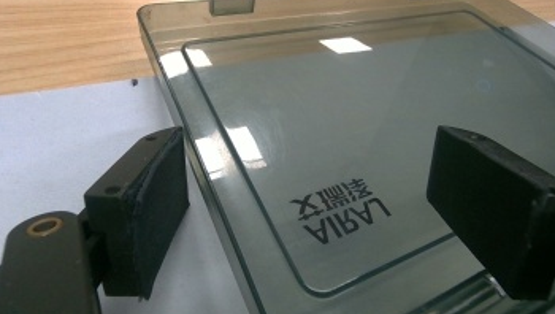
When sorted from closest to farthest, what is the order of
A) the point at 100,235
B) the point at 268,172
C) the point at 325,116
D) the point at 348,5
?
the point at 100,235, the point at 268,172, the point at 325,116, the point at 348,5

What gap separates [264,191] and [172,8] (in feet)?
0.273

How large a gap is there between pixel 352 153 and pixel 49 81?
121mm

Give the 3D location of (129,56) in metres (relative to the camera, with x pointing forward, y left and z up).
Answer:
(0.150, 0.066, 0.045)

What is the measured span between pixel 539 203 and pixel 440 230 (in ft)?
0.133

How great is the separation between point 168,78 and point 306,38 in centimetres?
6.9

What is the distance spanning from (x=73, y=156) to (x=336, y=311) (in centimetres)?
8.6

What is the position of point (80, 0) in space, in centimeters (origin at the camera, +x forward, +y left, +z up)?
(15.8, 9.4, 7.4)

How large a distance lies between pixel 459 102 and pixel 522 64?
63 millimetres

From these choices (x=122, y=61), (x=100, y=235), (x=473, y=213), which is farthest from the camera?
(x=122, y=61)

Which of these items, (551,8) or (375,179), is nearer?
(375,179)

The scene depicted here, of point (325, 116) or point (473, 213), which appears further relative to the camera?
point (325, 116)

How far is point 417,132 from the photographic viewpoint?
132 mm

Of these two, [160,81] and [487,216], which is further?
[160,81]

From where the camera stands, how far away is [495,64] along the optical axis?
178 mm

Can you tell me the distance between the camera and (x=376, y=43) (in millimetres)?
165

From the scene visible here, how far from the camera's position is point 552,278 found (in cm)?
6.5

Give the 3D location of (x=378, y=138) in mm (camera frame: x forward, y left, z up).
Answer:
(123, -36, 7)

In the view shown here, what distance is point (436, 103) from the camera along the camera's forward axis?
0.486ft

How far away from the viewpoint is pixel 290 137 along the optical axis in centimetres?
11.2

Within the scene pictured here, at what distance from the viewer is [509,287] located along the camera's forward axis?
0.068 metres

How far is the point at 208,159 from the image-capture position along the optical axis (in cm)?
10.0

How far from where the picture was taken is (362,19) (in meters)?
0.175
